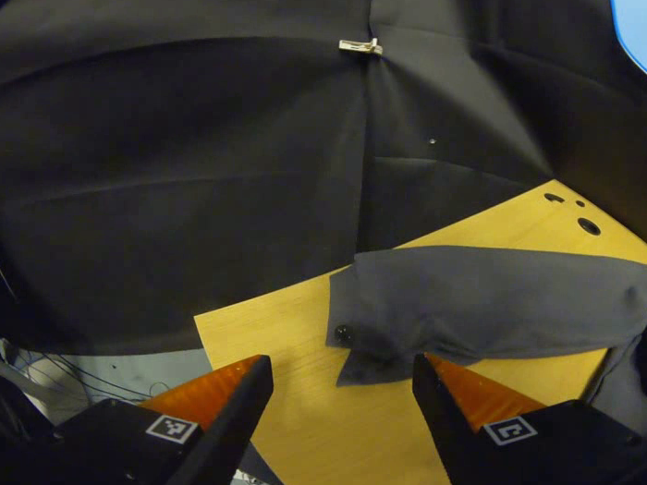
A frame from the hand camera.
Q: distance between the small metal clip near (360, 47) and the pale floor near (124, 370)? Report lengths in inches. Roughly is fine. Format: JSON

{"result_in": 57}

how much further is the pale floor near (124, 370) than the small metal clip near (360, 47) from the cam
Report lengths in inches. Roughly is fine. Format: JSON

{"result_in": 16}

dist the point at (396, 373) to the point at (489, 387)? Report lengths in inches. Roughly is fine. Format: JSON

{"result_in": 5}

